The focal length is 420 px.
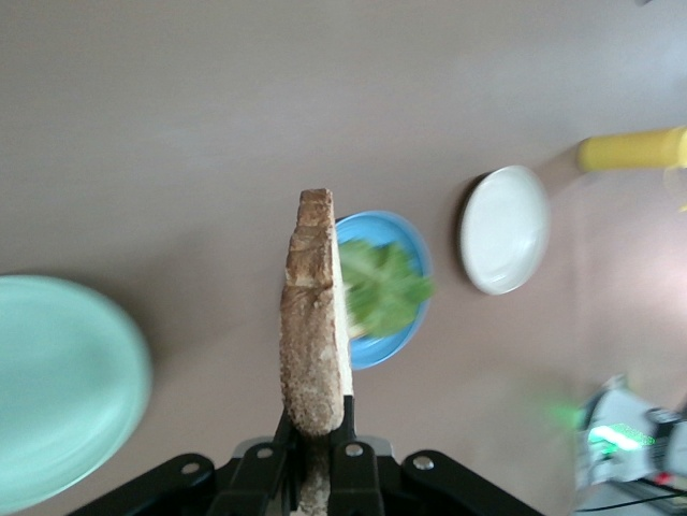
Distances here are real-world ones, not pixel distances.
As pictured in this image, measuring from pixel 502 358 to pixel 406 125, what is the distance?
1.457 ft

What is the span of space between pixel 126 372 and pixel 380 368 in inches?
12.76

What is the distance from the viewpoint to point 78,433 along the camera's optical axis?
384 mm

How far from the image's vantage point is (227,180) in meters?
0.437

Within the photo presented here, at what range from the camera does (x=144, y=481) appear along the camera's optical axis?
0.341 feet

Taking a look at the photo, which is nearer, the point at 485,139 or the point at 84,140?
the point at 84,140

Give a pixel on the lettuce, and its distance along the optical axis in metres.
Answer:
(382, 286), 0.552 metres

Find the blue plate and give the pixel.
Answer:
(376, 350)

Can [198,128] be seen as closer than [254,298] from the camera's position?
Yes

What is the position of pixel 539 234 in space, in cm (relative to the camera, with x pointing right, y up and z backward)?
(33.0, 4.8, -71.1)

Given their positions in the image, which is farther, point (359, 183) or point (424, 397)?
point (424, 397)

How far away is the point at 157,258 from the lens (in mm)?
410

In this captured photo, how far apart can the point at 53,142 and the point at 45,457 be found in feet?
0.917

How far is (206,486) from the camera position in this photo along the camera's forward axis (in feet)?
0.353

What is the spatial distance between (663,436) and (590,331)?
24.1 centimetres

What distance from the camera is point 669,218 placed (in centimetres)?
103.3

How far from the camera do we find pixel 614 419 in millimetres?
907

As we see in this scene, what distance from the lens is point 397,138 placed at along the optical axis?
54.8cm

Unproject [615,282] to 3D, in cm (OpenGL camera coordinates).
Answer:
(60.3, -4.4, -92.7)
